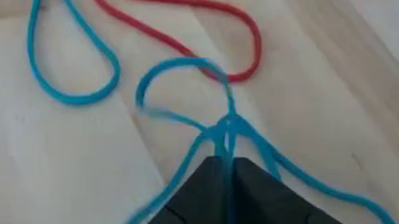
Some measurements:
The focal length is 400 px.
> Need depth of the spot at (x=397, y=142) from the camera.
16.5 centimeters
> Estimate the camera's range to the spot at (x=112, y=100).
14.8 centimeters
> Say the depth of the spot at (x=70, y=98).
14.3 centimeters
